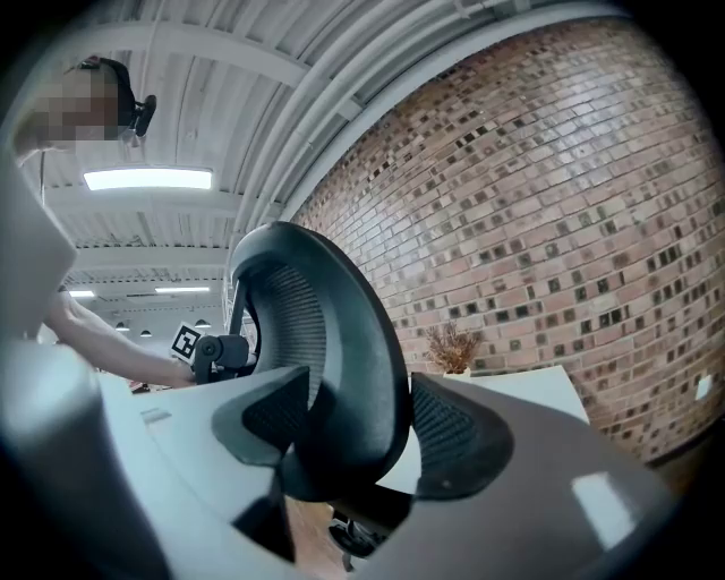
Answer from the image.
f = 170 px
the point at x=299, y=235 depth value ... 103 mm
range the point at x=383, y=378 to the point at x=391, y=401 ... 12 mm
depth reading for the point at x=271, y=274 ... 125 mm
depth at the point at x=376, y=338 ... 80 mm
the point at x=391, y=401 distance from viewpoint ... 72 mm
straight-line distance the point at x=352, y=373 to the point at x=339, y=293 ... 43 mm
the point at x=352, y=373 camera range ... 83 mm
